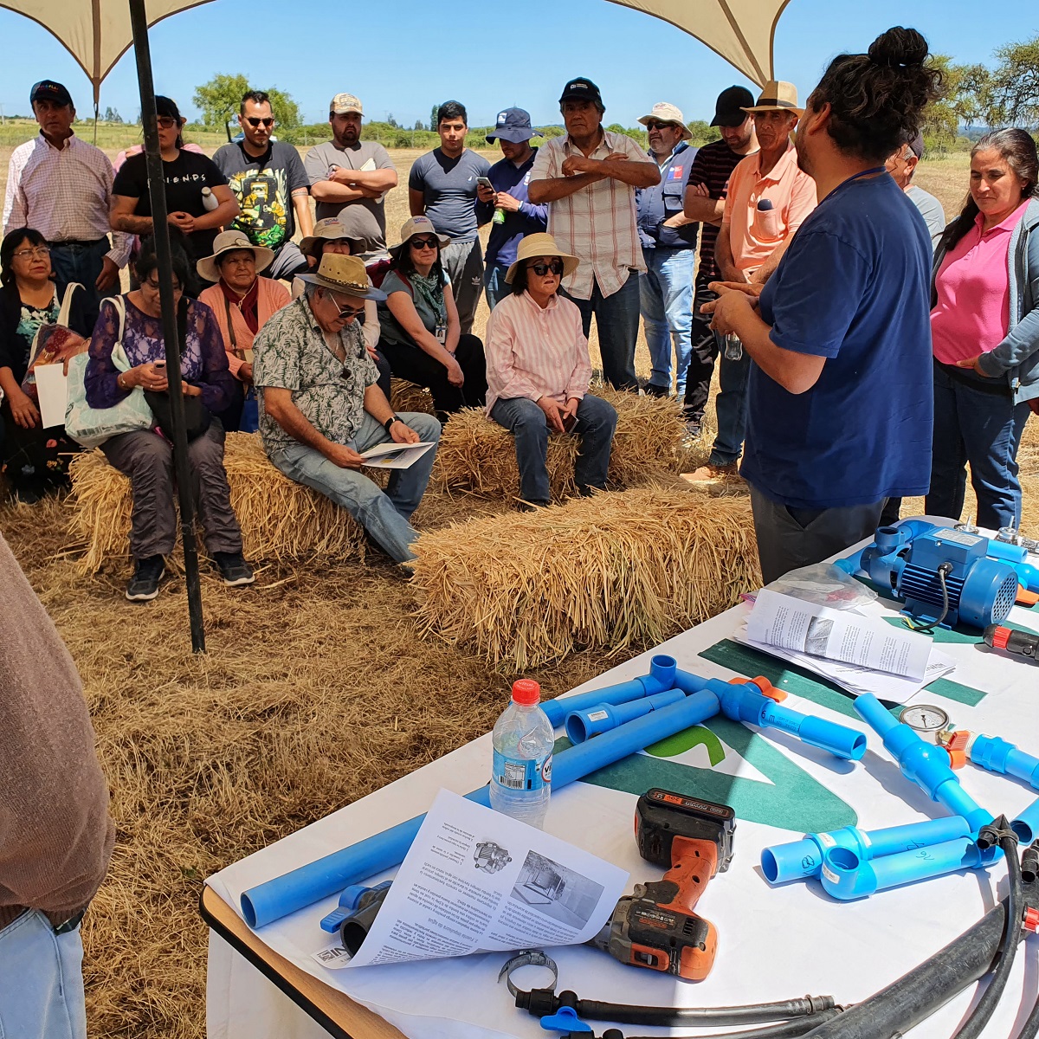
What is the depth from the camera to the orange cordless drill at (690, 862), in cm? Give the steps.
Edges: (691, 796), (645, 968)
Actual span across the line of sight ≈ 22.8 cm
Apparent span = √((691 - 645)² + (968 - 796)²) = 178 px
Focal length ≈ 930 px
Distance from the camera = focal length × actual span / apparent span = 930 × 22.8 / 178 = 119.1 cm
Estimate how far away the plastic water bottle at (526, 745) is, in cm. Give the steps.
Edges: (528, 679), (518, 821)
Actual span across the line of sight ≈ 19.7 cm
Apparent span = √((528 - 518)² + (821 - 679)²) = 142 px
Distance from the camera = focal length × actual span / apparent span = 930 × 19.7 / 142 = 129.0 cm
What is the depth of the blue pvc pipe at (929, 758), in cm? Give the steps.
Edges: (854, 701), (991, 823)
Actual span across the line of sight ≈ 28.6 cm
Apparent span = √((991 - 854)² + (823 - 701)²) = 183 px
Distance from the camera = focal length × actual span / apparent span = 930 × 28.6 / 183 = 145.3 cm
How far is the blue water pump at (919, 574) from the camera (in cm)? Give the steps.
Edges: (855, 553), (1005, 620)
Actual span across the line of sight ≈ 34.9 cm
Apparent span = √((1005 - 855)² + (620 - 553)²) = 164 px
Distance from the camera = focal length × actual span / apparent span = 930 × 34.9 / 164 = 197.9 cm
